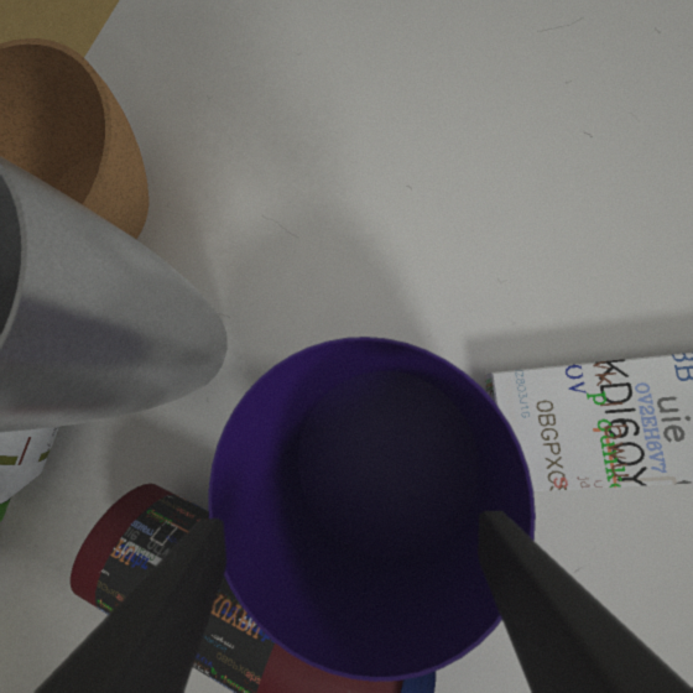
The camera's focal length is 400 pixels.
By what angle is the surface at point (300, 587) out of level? about 88 deg
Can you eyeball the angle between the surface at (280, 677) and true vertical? about 90 deg
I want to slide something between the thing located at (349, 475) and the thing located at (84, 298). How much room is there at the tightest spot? about 45 millimetres
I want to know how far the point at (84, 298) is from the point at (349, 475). about 149 millimetres
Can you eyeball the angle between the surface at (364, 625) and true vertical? about 2 deg
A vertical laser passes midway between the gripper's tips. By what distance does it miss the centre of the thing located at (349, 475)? about 4 millimetres
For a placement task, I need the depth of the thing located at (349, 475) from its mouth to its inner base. about 85 millimetres
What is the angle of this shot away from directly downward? about 13 deg
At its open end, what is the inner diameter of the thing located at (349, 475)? about 104 millimetres
